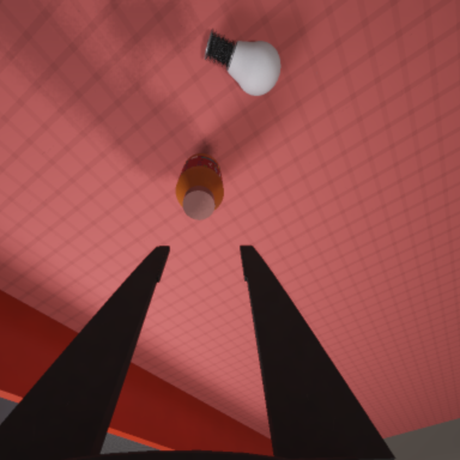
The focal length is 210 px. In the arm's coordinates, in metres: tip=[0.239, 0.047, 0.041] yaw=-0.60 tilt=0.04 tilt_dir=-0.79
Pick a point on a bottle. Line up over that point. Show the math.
Bottle: at (200, 185)
Going straight down, the gripper lands at: (206, 207)
Offset right in the image ~ -0.004 m
Offset up in the image ~ 0.017 m
Image right, in the arm's axes = (cos(yaw), sin(yaw)) = (cos(-0.60), sin(-0.60)) = (0.825, -0.565)
Image up, in the arm's axes = (-sin(yaw), cos(yaw)) = (0.565, 0.825)
Move = offset right * image right + offset up * image up = -0.004 * (0.825, -0.565) + 0.017 * (0.565, 0.825) = (0.006, 0.016) m
New position = tip + move = (0.239, 0.047) + (0.006, 0.016) = (0.245, 0.063) m
Distance to move = sqrt(0.006**2 + 0.016**2) = 0.017 m
Already lined up (within 0.02 m)? 0.017 < 0.02, so yes
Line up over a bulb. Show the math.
Bulb: at (246, 62)
Going straight down, the gripper lands at: (206, 207)
Offset right in the image ~ 0.043 m
Offset up in the image ~ 0.116 m
Image right, in the arm's axes = (cos(yaw), sin(yaw)) = (cos(-0.60), sin(-0.60)) = (0.825, -0.565)
Image up, in the arm's axes = (-sin(yaw), cos(yaw)) = (0.565, 0.825)
Move = offset right * image right + offset up * image up = 0.043 * (0.825, -0.565) + 0.116 * (0.565, 0.825) = (0.101, 0.071) m
New position = tip + move = (0.239, 0.047) + (0.101, 0.071) = (0.340, 0.118) m
Distance to move = sqrt(0.101**2 + 0.071**2) = 0.123 m
Already lined up (within 0.02 m)? 0.123 >= 0.02, so no
